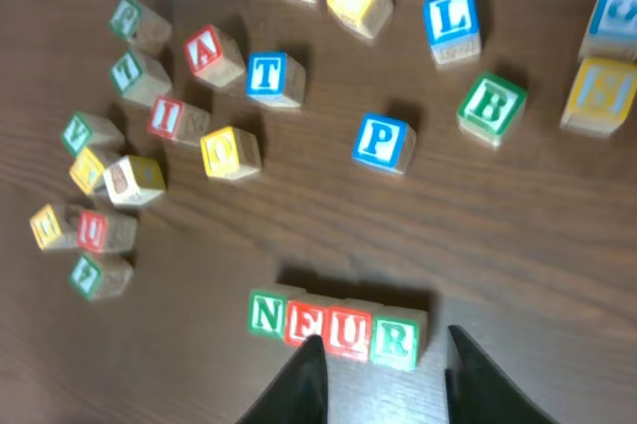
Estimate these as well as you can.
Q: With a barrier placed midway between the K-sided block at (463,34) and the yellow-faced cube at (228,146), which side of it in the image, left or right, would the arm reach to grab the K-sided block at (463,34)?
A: right
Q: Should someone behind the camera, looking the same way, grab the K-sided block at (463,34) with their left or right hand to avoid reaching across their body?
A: right
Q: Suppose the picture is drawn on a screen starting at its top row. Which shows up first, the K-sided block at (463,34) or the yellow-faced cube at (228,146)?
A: the K-sided block
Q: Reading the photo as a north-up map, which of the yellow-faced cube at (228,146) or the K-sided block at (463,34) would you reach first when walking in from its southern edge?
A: the yellow-faced cube
